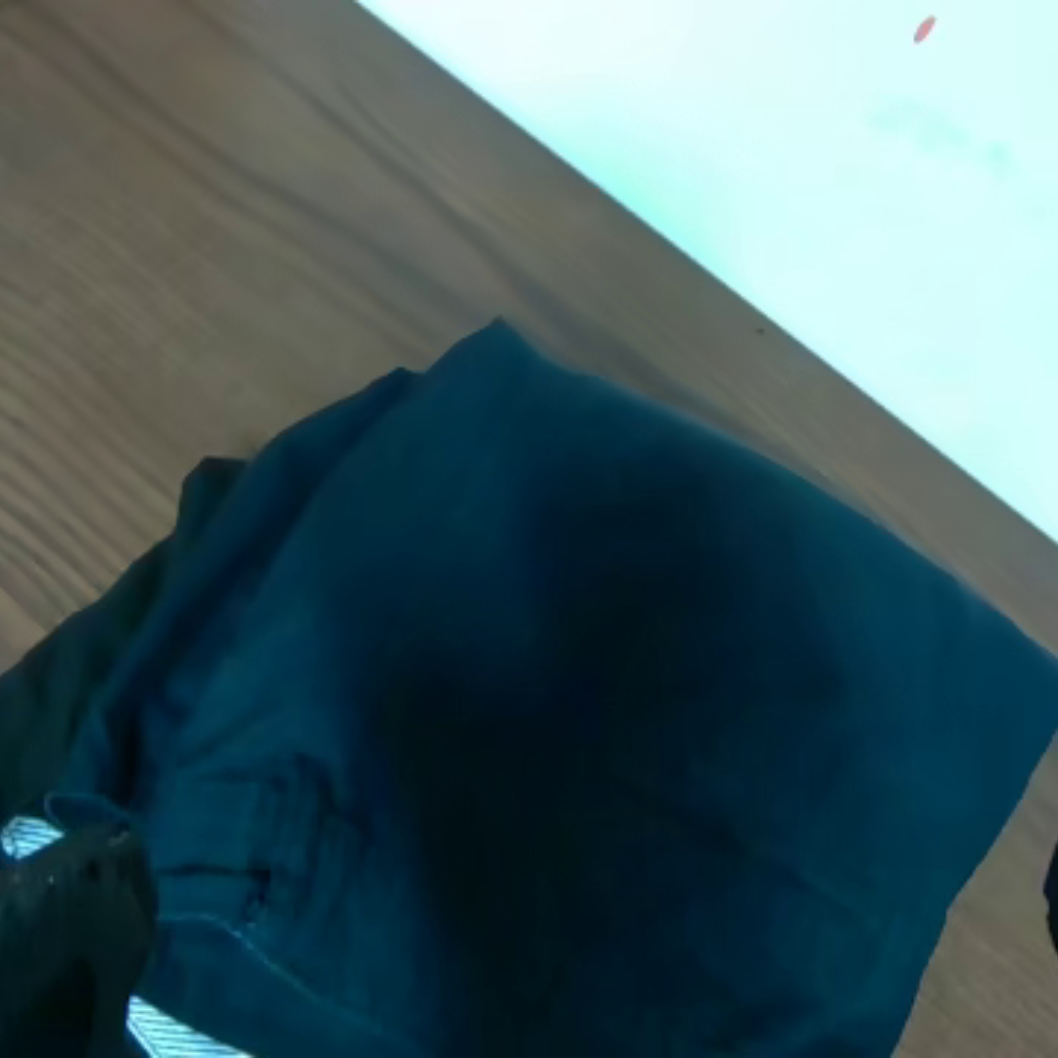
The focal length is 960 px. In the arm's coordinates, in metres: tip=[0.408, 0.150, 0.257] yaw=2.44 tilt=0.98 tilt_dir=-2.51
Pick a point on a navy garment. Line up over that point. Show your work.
Navy garment: at (556, 733)
Where the gripper would land: (356, 965)
Gap right in the picture ≈ 0.053 m
Gap up in the picture ≈ 0.068 m
Picture right, in the arm's axes = (cos(yaw), sin(yaw)) = (cos(2.44), sin(2.44)) = (-0.764, 0.645)
Picture up, in the arm's axes = (-sin(yaw), cos(yaw)) = (-0.645, -0.764)
Move = gap right · picture right + gap up · picture up = 0.053 · (-0.764, 0.645) + 0.068 · (-0.645, -0.764) = (-0.084, -0.018) m
New position = tip + move = (0.408, 0.150) + (-0.084, -0.018) = (0.324, 0.132) m
Distance to move = √((-0.084)² + (-0.018)²) = 0.086 m
Lined up before moving (within 0.02 m)? 0.086 ≥ 0.02, so no
